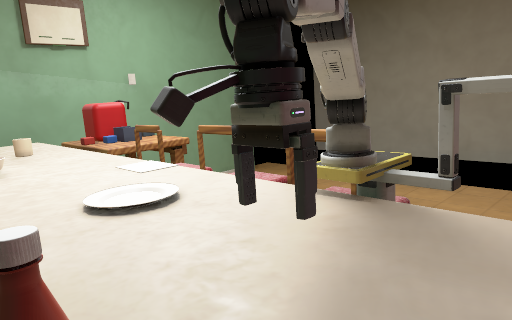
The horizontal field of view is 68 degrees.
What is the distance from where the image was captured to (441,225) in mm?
677

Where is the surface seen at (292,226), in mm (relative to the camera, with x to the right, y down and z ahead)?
(69, 126, 724)

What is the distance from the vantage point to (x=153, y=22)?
15.620 ft

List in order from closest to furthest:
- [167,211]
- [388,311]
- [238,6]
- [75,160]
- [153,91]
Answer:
[238,6], [388,311], [167,211], [75,160], [153,91]

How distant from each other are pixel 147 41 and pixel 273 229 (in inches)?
178.46

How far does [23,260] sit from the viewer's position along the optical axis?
219mm

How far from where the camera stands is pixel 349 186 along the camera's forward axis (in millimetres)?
4736

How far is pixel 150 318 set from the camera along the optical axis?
44.9 centimetres

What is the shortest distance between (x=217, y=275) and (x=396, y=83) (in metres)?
6.510

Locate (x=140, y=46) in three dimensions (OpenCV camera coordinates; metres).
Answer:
(-1.414, -1.390, 4.669)

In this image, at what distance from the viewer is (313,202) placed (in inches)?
13.36

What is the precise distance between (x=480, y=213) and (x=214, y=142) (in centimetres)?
344.9

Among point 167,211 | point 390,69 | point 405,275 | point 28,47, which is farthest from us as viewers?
point 390,69

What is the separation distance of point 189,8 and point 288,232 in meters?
4.993

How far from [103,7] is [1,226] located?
412.7cm

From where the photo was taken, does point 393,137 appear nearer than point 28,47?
No

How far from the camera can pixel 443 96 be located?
79.5 centimetres

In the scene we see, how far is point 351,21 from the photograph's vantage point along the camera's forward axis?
0.674 meters

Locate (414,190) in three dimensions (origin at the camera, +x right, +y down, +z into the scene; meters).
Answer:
(1.813, 0.349, 4.361)

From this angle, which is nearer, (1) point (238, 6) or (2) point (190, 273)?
(1) point (238, 6)

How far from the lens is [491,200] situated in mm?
3815

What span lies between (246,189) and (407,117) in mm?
6539

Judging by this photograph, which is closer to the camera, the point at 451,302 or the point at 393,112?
the point at 451,302
